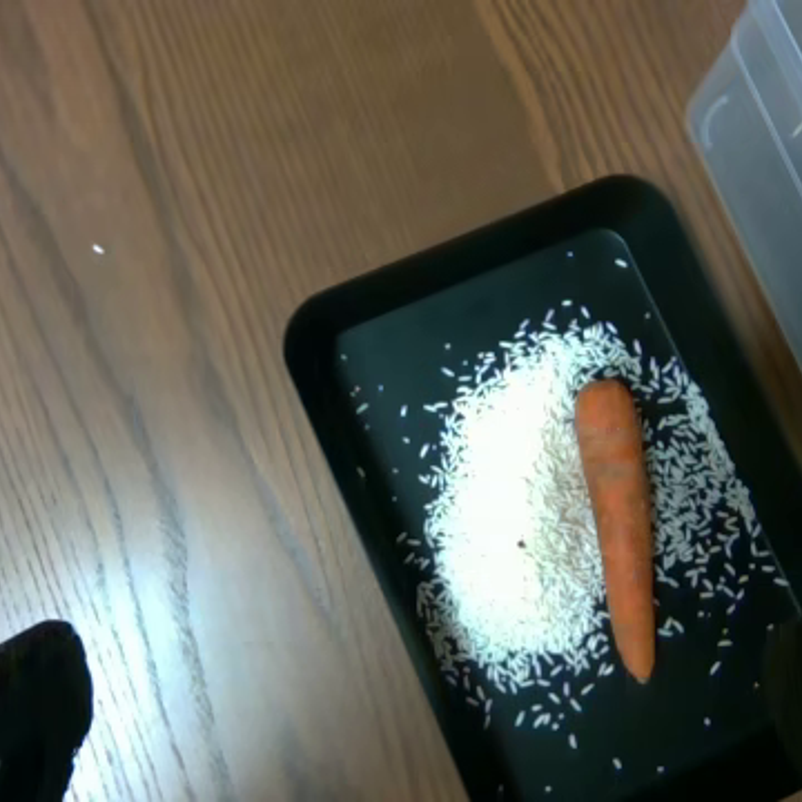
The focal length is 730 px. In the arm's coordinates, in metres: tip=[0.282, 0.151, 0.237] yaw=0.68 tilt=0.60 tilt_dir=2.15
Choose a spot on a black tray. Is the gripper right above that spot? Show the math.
Black tray: pixel (426, 313)
Where the gripper would land: (382, 549)
Offset right in the picture ~ 0.019 m
Offset up in the picture ~ 0.112 m
Picture right, in the arm's axes = (cos(yaw), sin(yaw)) = (cos(0.68), sin(0.68)) = (0.778, 0.629)
Picture up, in the arm's axes = (-sin(yaw), cos(yaw)) = (-0.629, 0.778)
Move = offset right * picture right + offset up * picture up = 0.019 * (0.778, 0.629) + 0.112 * (-0.629, 0.778) = (-0.056, 0.099) m
Goal = tip + move = (0.282, 0.151) + (-0.056, 0.099) = (0.226, 0.250) m
Distance to move = sqrt((-0.056)**2 + 0.099**2) = 0.114 m
Lined up (within 0.02 m)? 0.114 >= 0.02, so no
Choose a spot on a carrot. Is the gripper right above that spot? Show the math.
Carrot: pixel (609, 426)
Where the gripper would land: (382, 549)
Offset right in the picture ~ 0.100 m
Offset up in the picture ~ 0.055 m
Picture right, in the arm's axes = (cos(yaw), sin(yaw)) = (cos(0.68), sin(0.68)) = (0.778, 0.629)
Picture up, in the arm's axes = (-sin(yaw), cos(yaw)) = (-0.629, 0.778)
Move = offset right * picture right + offset up * picture up = 0.100 * (0.778, 0.629) + 0.055 * (-0.629, 0.778) = (0.043, 0.106) m
Goal = tip + move = (0.282, 0.151) + (0.043, 0.106) = (0.325, 0.257) m
Distance to move = sqrt(0.043**2 + 0.106**2) = 0.114 m
Lined up (within 0.02 m)? 0.114 >= 0.02, so no
